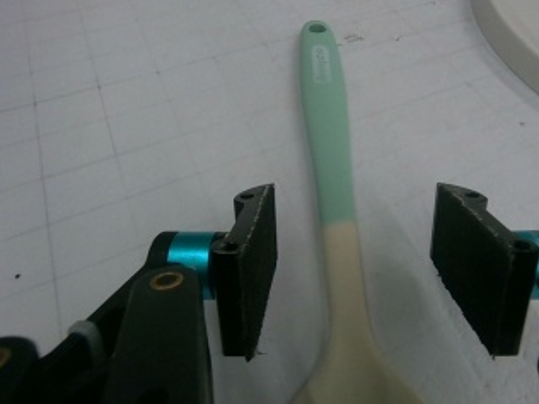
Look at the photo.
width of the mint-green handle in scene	0.6 inches
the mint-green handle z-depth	6.0 inches
